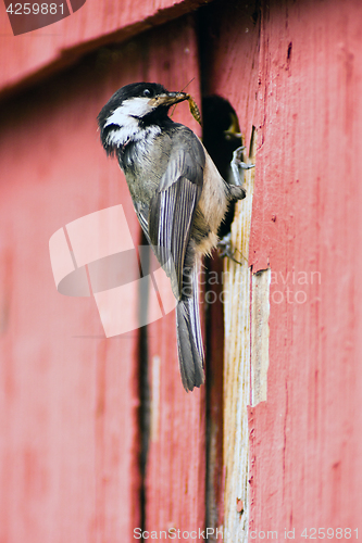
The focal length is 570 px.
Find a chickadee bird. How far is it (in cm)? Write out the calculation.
Pixel: (170, 198)
Opposite edges: (141, 83), (202, 382)
Size in the image = √((202 − 141)² + (382 − 83)²) = 305 px
Real size ≈ 12.2 cm
Distance from the camera = focal length × real size ÷ size in the image = 570 × 12.2 ÷ 305 = 22.8 cm
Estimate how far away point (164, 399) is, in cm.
21.4
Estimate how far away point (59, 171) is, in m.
0.255
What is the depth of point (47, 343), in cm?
24.9
